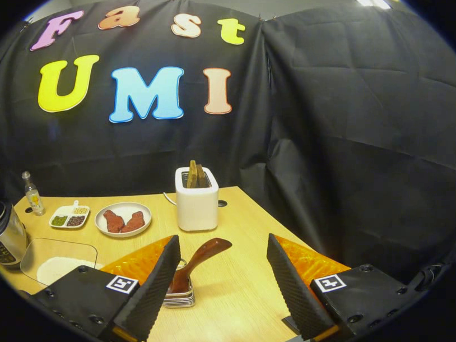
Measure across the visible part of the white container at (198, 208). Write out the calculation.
Physical span ~ 11.8 cm
Edges: (176, 199), (218, 197)
Apparent span = sqrt((218 - 176)**2 + (199 - 197)**2) = 42 px
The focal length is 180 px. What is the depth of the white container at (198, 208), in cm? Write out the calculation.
Depth = focal length * physical span / apparent span = 180 * 11.8 / 42 = 50.6 cm
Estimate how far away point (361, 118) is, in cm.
57.0
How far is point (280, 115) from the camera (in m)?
1.00
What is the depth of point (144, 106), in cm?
77.2
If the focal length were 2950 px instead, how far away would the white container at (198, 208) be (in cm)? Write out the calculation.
Depth = focal length * physical span / apparent span = 2950 * 11.8 / 42 = 828.8 cm
